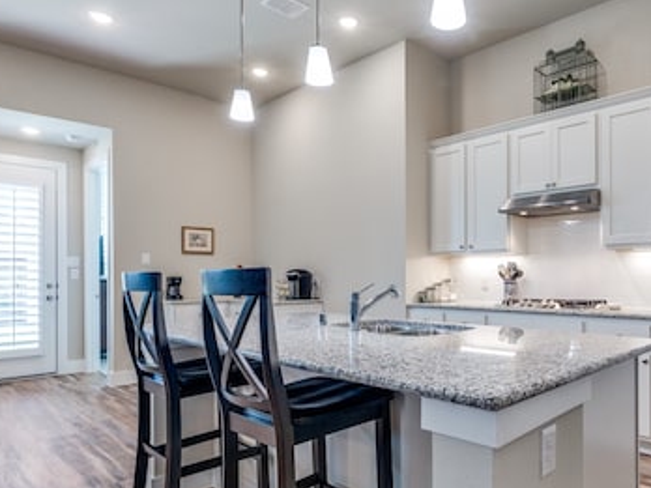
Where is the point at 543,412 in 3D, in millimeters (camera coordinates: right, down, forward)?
(516, 398, 1117)

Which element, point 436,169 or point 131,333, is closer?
point 131,333

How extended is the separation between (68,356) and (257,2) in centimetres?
452

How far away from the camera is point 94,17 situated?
15.1 feet

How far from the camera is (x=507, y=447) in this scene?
3.44 feet

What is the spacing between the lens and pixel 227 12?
4366 millimetres

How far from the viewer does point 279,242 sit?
6051mm

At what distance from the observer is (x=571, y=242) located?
3.79 metres

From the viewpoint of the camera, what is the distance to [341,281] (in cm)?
515

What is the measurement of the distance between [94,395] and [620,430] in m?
4.79

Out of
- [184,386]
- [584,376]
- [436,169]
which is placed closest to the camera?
[584,376]

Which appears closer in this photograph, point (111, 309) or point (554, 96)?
point (554, 96)

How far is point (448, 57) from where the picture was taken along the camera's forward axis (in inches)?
191

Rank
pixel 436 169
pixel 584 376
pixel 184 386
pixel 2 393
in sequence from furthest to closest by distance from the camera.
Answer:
pixel 2 393 → pixel 436 169 → pixel 184 386 → pixel 584 376

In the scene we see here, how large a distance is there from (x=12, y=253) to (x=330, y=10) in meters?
4.30

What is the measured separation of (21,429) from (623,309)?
448 cm

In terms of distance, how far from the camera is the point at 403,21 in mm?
4257

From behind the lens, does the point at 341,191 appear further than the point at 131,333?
Yes

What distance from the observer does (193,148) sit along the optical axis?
6.21m

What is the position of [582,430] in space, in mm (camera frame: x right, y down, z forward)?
(728, 530, 1315)

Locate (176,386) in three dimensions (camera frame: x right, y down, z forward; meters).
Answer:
(-0.55, 0.55, 2.09)

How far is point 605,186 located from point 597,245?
52 cm

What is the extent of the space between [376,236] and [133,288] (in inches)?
107
